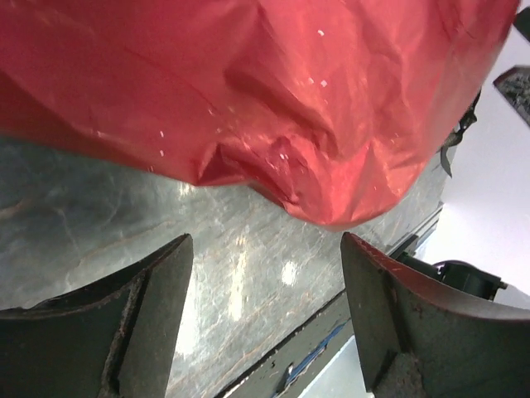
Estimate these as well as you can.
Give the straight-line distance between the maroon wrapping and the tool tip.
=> 6 cm
